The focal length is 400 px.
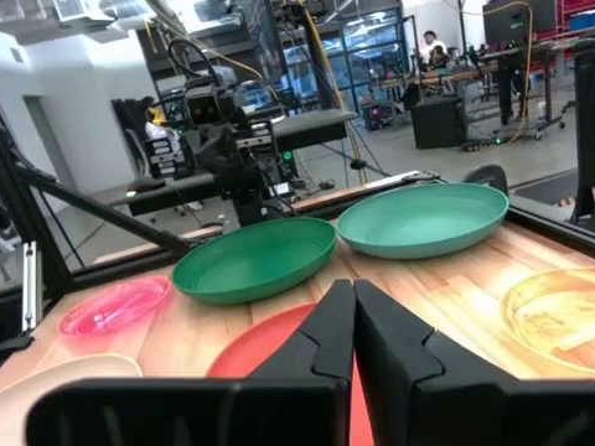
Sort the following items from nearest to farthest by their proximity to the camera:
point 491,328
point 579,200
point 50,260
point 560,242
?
point 491,328
point 560,242
point 50,260
point 579,200

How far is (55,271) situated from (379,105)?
4.98m

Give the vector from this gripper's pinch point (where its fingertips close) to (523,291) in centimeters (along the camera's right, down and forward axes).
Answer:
(22.1, 5.3, 29.7)

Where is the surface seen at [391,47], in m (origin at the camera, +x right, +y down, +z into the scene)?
(1.190, -2.217, 4.994)

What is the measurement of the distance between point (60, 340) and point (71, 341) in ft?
0.09

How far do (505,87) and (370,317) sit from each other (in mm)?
5025

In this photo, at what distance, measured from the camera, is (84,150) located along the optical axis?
5129 mm

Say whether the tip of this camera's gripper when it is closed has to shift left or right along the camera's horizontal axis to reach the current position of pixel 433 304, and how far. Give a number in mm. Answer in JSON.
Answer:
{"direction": "right", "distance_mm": 133}

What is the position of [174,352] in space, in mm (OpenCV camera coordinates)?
(-142, 150, 469)

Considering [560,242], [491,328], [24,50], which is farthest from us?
[24,50]

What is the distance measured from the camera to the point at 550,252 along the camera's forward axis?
18.20 inches

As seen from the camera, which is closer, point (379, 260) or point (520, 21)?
point (379, 260)

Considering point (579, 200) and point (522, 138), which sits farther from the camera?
point (522, 138)

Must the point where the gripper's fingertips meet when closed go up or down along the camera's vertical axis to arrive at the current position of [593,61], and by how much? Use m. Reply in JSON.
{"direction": "up", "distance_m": 0.815}

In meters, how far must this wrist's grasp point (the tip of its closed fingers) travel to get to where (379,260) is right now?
0.46

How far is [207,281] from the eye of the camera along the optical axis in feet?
2.01

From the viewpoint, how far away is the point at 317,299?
19.73 inches

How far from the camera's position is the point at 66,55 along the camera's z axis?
4.84 metres

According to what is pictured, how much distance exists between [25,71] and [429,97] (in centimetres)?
485.6

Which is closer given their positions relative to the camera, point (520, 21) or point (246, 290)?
point (246, 290)

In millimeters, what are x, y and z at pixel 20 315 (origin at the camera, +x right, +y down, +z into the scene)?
(-482, 162, 721)

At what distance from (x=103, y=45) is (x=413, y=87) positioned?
3772 millimetres

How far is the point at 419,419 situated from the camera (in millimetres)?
58

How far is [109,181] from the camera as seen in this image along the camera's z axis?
5.26m

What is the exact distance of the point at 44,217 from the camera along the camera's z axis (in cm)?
71.4

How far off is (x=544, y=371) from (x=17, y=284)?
872 millimetres

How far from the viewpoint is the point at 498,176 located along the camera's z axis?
0.70 metres
